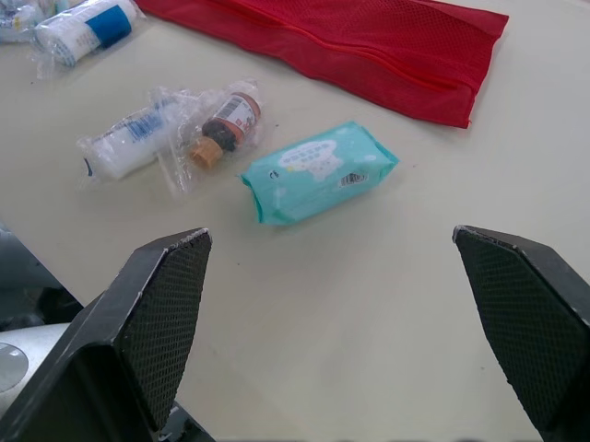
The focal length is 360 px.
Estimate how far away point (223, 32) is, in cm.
32.3
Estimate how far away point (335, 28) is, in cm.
33.0
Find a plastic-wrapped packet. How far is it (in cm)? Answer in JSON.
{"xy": [219, 126], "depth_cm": 25.2}
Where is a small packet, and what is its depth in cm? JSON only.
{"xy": [301, 180], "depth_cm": 21.6}
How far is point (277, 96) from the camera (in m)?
0.294
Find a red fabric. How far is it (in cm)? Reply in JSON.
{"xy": [415, 57], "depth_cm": 31.4}
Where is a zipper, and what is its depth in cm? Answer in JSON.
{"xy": [254, 16], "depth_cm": 32.6}
